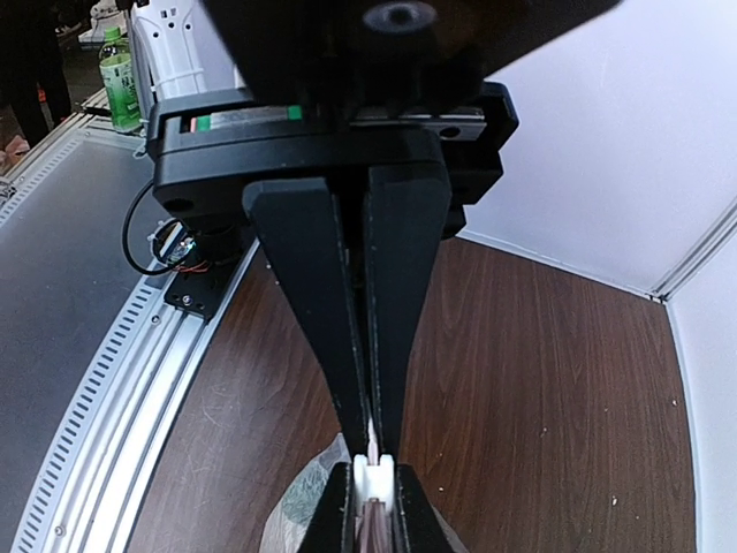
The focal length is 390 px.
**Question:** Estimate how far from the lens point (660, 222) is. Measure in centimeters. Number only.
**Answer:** 53.3

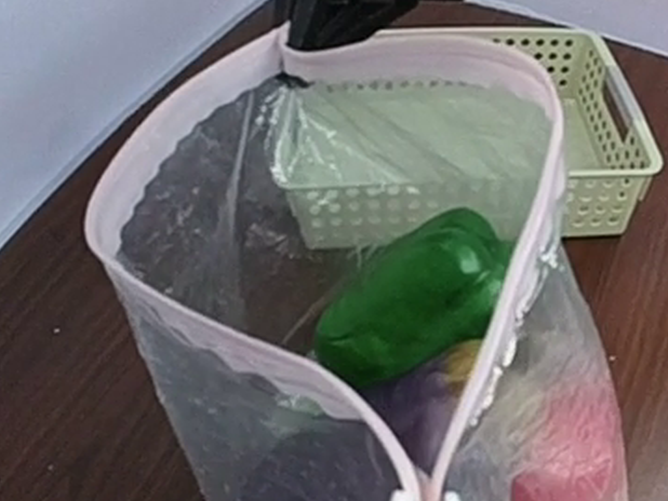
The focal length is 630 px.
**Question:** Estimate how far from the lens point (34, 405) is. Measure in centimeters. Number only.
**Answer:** 45.1

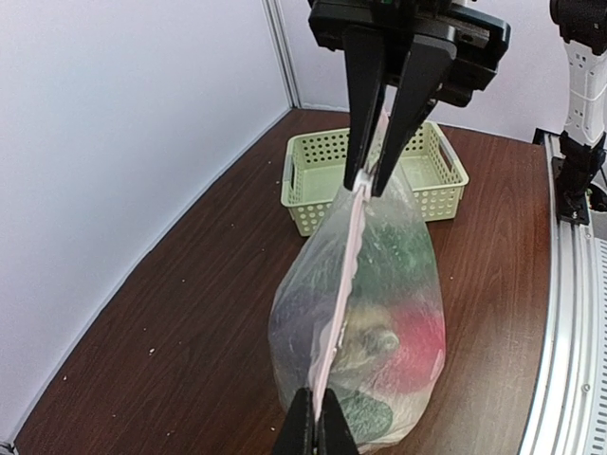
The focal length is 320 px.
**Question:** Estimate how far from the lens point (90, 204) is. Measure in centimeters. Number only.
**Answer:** 49.2

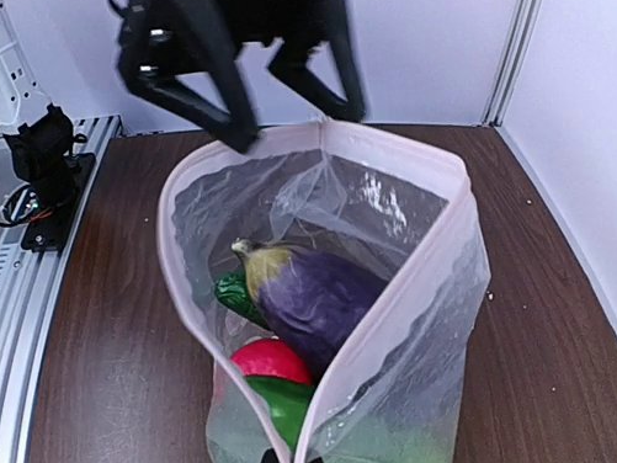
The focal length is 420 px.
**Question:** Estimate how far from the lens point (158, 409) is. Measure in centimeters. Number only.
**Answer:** 36.3

